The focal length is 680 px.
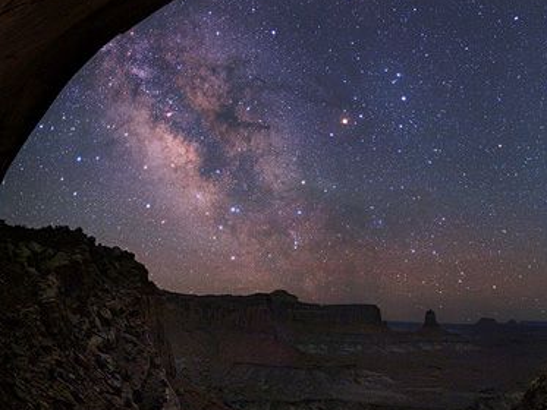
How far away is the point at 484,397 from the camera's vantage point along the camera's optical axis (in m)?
35.6

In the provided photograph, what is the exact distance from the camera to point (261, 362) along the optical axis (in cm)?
4808

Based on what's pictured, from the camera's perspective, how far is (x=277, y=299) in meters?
64.0

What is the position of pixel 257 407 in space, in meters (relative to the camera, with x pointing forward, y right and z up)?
(34.62, -0.57, -10.14)

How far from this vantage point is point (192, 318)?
5015 cm

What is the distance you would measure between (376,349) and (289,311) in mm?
8670

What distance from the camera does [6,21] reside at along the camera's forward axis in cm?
586

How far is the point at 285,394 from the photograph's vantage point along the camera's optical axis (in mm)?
42302

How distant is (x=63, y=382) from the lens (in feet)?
34.3

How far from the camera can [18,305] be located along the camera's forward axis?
10.7 m

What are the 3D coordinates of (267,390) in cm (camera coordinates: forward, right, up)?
(4270, -9, -1145)

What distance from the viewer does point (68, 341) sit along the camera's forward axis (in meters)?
11.4

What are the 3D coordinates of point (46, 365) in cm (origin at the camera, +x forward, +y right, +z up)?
(1035, -298, -224)
